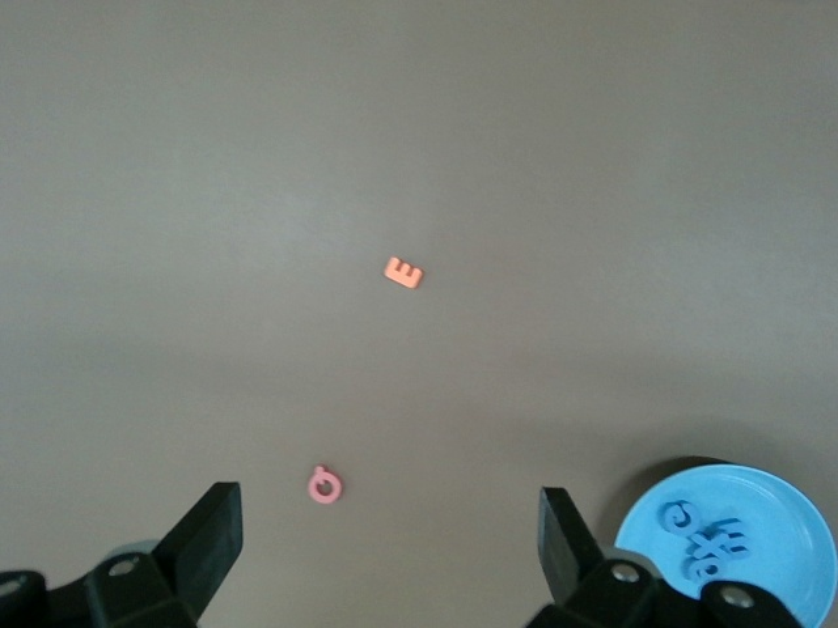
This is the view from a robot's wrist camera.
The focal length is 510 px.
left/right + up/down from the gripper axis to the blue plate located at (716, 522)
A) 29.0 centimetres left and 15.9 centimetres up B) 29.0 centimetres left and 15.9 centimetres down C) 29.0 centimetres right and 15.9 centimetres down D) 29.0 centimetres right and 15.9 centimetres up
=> C
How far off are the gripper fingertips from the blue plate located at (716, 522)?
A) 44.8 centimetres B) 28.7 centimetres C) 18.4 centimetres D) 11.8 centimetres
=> A
